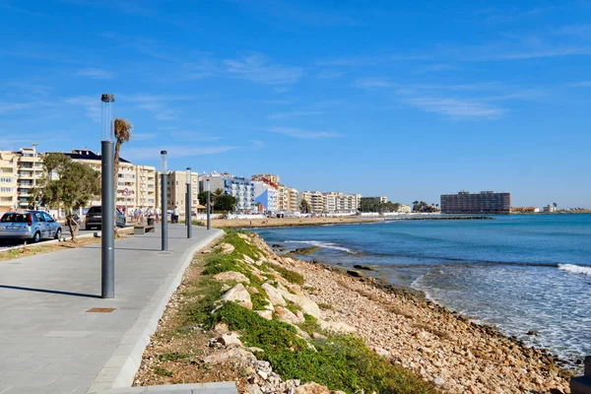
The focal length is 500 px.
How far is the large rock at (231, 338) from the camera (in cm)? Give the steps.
Edges: (217, 339), (240, 340)
Physical span ≈ 27.2 cm
Span in the image = sqrt((240 - 217)^2 + (340 - 339)^2) = 23 px
Depth = focal length * physical span / span in the image = 500 * 27.2 / 23 = 591.3 cm
